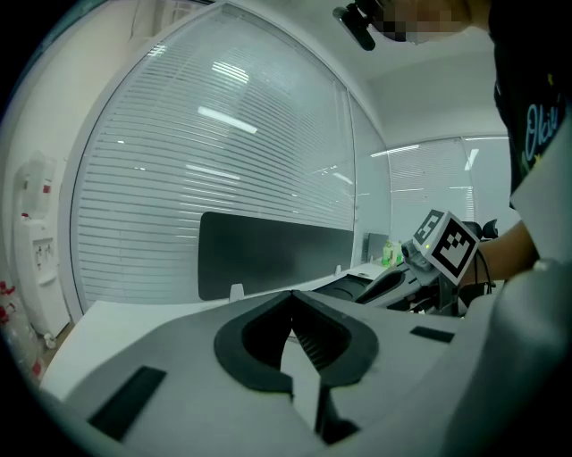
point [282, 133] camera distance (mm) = 490
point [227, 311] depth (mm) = 68
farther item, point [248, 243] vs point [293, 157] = point [293, 157]
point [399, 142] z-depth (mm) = 1444
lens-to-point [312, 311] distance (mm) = 77
